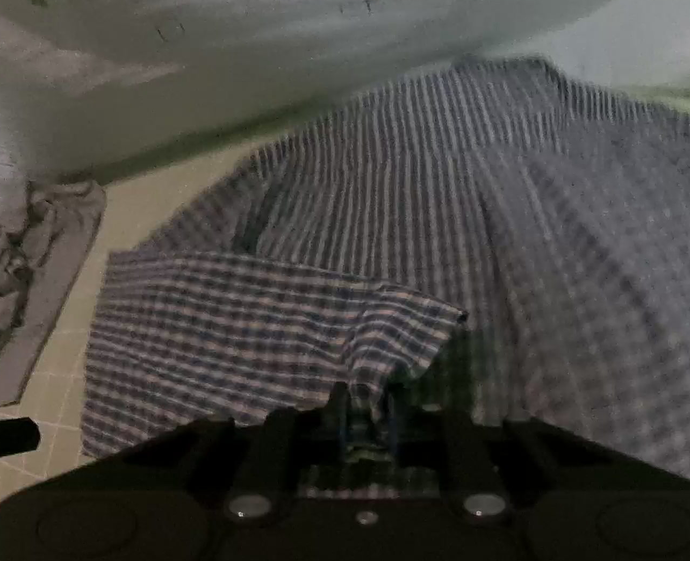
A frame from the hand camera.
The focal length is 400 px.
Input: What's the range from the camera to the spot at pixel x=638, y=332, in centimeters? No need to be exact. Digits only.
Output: 19
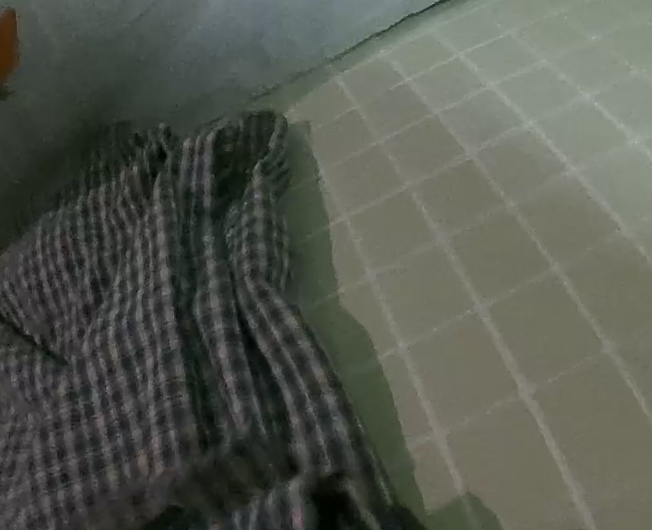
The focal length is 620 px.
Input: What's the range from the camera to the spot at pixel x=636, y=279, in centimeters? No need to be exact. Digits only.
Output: 23
